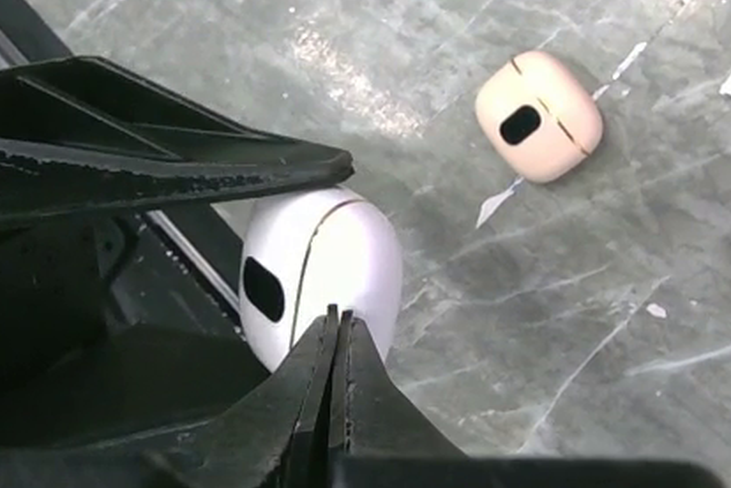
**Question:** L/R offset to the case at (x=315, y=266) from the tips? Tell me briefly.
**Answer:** 0.5 cm left, roughly.

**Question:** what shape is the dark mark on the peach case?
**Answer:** it's a rounded oval.

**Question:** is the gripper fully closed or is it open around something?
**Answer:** it's open around a white case between its fingers.

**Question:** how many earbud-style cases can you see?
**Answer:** there are two of them.

